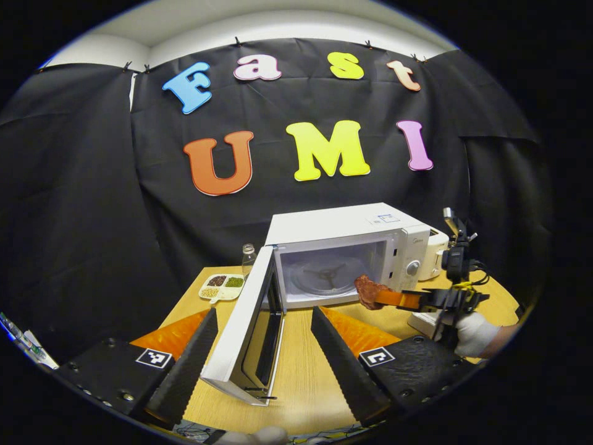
From the viewpoint of this photo, pixel [311, 121] is 77 cm away.
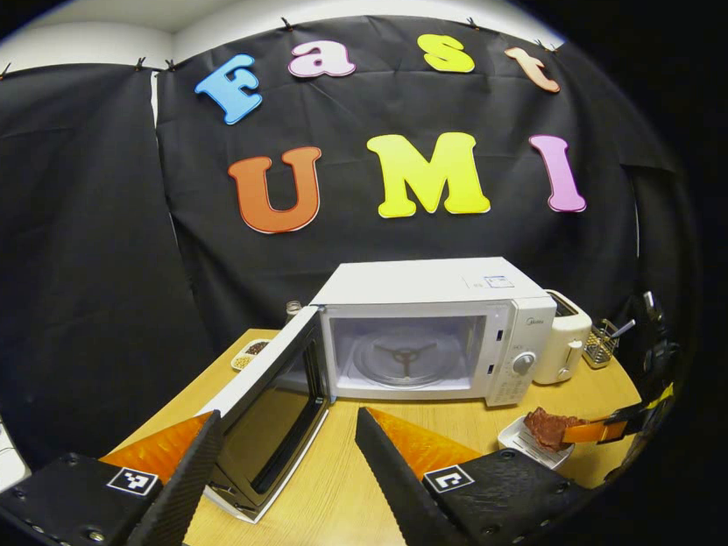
From the viewpoint of this photo, pixel [277, 438] is 31 cm away.
